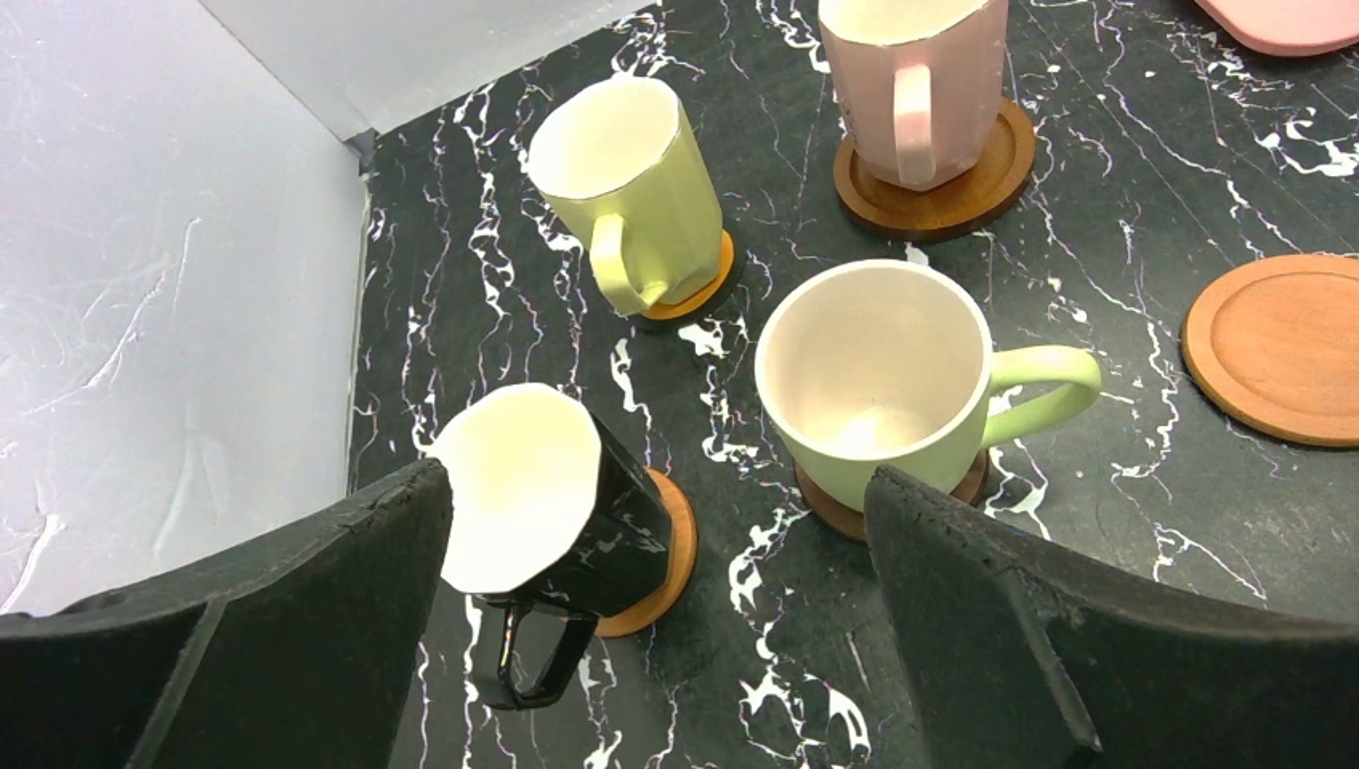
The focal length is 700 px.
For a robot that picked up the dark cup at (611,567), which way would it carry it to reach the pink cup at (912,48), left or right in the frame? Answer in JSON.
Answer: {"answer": "right"}
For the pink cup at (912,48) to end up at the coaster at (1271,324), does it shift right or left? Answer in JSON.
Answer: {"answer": "right"}
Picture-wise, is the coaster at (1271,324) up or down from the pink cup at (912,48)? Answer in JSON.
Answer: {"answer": "down"}
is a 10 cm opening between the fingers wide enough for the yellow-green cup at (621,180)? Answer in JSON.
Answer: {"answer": true}
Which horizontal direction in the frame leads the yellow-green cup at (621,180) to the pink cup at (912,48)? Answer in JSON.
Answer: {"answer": "right"}
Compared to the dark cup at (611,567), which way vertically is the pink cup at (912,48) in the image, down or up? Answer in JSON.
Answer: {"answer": "up"}
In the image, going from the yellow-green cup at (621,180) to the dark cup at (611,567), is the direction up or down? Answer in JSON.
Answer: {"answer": "down"}
